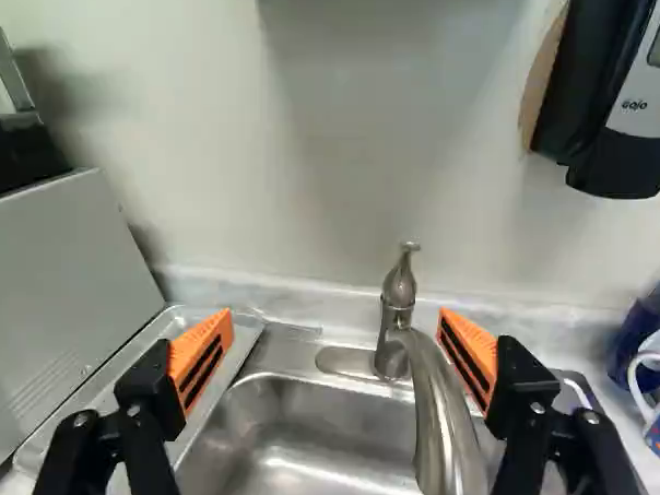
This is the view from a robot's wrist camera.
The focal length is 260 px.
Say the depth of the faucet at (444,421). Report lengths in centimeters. Measured from the camera, the faucet at (444,421) is 18.8 centimeters away.
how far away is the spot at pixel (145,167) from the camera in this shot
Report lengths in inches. The spot at pixel (145,167) sits 18.6 inches from the camera.
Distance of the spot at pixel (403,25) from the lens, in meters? In camera coordinates, the spot at pixel (403,25) has a depth of 0.302 meters.
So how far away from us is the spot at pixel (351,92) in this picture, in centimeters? From where the picture was taken, the spot at pixel (351,92) is about 34.6 centimeters away.
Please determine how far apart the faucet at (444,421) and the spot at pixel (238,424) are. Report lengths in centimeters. Straight-line distance, the faucet at (444,421) to the spot at pixel (238,424): 37.4 centimeters.
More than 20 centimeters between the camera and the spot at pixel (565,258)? Yes.
